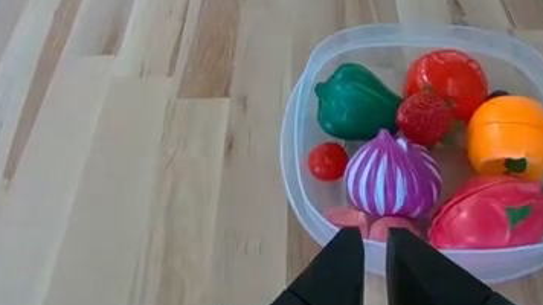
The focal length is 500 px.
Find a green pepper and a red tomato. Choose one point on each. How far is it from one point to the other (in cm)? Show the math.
Green pepper: pixel (359, 102), depth ≈ 31.2 cm
Red tomato: pixel (444, 70), depth ≈ 32.1 cm
Difference in the image plane ≈ 6.0 cm
Depth difference = 32.1 - 31.2 = 0.9 cm
Straight-line distance = √(difference in the image plane² + depth difference²) = √(6.0² + 0.9²) = 6.1 cm
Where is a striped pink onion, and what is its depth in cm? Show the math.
Position in the image: (392, 179)
Opposite edges: (351, 157), (437, 200)
Span in pixels = √((437 - 351)² + (200 - 157)²) = 96 px
Physical span ≈ 5.6 cm
Depth = focal length · physical span / span in pixels = 500 · 5.6 / 96 = 29.2 cm
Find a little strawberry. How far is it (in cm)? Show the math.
Position in the image: (423, 116)
Opposite edges: (405, 99), (443, 136)
Span in pixels = √((443 - 405)² + (136 - 99)²) = 53 px
Physical span ≈ 3.4 cm
Depth = focal length · physical span / span in pixels = 500 · 3.4 / 53 = 32.1 cm
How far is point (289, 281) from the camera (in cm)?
29.1
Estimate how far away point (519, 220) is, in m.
0.266
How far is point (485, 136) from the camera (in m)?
0.302
